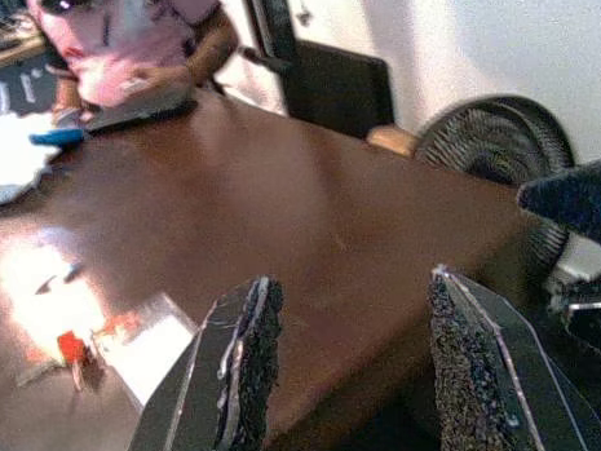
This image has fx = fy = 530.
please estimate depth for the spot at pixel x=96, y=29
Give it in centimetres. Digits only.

109.4

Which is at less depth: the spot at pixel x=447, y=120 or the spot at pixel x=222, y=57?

spot at pixel x=447, y=120

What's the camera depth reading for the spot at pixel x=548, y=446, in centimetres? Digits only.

6.6

